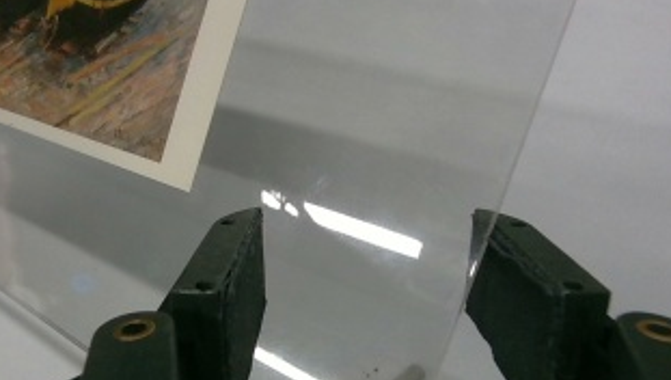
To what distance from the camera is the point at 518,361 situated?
7.8 cm

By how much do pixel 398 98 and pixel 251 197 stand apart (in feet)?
0.295

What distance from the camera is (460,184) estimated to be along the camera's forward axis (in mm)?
201

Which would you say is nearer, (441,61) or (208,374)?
(208,374)

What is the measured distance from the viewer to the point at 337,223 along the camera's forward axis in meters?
0.198

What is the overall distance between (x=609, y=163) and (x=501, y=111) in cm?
5.2

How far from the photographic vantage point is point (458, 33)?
265mm

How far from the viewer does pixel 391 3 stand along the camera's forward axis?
11.57 inches

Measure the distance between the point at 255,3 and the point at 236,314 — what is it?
0.288m

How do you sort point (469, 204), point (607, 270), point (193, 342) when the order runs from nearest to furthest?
1. point (193, 342)
2. point (607, 270)
3. point (469, 204)

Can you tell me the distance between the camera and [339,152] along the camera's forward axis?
0.733 ft

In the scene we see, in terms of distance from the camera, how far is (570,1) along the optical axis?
0.872ft

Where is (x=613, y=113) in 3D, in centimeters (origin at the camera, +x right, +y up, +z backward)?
(12.4, 3.4, -21.2)

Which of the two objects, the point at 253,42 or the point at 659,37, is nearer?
the point at 659,37

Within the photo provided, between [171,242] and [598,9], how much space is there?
0.826 feet

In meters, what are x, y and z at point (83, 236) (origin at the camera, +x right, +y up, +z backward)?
(-0.121, -0.022, -0.221)

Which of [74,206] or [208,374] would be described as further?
[74,206]

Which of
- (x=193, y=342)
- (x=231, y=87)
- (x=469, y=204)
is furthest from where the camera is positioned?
(x=231, y=87)

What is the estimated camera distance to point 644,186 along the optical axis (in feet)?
0.610

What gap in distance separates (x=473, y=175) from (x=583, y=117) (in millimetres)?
59

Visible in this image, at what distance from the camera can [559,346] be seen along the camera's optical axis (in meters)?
0.070

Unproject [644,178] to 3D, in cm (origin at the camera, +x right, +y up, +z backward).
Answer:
(12.3, 0.5, -18.8)

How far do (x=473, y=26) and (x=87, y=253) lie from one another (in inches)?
9.13
